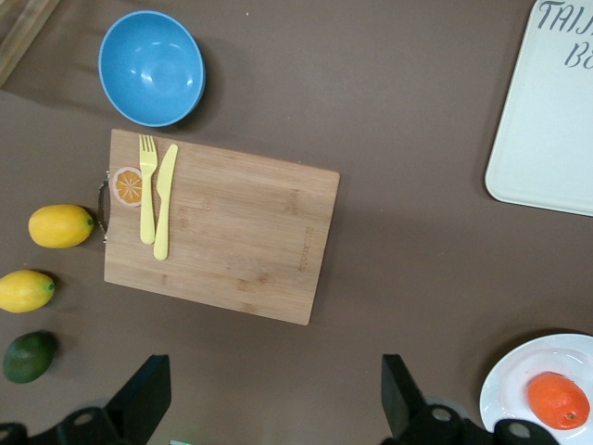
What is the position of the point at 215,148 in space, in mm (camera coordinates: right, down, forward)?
(-118, -109, 503)

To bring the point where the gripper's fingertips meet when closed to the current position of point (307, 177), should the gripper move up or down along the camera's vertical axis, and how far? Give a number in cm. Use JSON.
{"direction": "up", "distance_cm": 13.0}

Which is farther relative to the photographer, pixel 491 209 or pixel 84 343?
pixel 84 343

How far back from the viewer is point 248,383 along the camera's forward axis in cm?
59.9

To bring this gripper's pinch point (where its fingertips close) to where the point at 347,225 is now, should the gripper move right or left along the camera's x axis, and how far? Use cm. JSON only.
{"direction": "right", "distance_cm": 8.1}

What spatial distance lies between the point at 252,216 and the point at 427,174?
253 millimetres

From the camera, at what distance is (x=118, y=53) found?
0.46m

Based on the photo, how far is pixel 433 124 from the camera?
1.584 ft

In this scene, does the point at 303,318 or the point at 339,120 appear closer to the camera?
the point at 339,120

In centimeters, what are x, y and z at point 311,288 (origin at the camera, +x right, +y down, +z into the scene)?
(1.8, 9.3, 53.7)

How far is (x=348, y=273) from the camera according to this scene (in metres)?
0.54

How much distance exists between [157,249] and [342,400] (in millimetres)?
384

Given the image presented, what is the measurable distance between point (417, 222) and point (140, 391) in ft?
1.49

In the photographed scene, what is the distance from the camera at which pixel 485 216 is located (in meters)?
0.50

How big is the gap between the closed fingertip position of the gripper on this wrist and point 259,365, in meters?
0.46

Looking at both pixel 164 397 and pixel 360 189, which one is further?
pixel 360 189

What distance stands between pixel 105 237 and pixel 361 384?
46.7cm

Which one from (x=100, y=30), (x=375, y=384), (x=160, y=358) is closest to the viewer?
(x=160, y=358)

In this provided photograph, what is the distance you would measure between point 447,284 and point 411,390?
0.45 m

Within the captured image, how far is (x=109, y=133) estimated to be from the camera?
0.52m

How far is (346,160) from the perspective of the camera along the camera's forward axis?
1.652ft

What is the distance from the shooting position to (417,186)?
1.651ft

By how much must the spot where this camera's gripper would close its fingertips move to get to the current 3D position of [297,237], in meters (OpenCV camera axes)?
(0.008, -0.046, 0.357)

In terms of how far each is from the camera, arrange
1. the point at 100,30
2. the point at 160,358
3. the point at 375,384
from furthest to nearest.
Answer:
1. the point at 375,384
2. the point at 100,30
3. the point at 160,358

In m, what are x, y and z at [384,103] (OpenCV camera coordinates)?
(0.114, -0.166, 0.482)

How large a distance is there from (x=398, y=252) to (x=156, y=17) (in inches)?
17.48

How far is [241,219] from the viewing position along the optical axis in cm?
52.2
